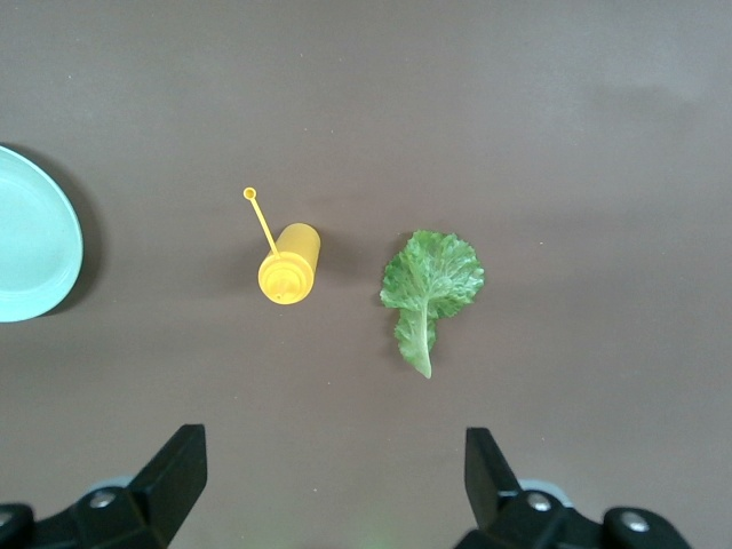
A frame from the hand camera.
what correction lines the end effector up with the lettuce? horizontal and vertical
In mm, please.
88 millimeters right, then 18 millimeters up

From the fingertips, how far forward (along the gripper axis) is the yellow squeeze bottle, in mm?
209 millimeters

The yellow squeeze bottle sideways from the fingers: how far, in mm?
53 millimeters left

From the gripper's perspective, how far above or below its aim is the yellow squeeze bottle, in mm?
43 millimeters up

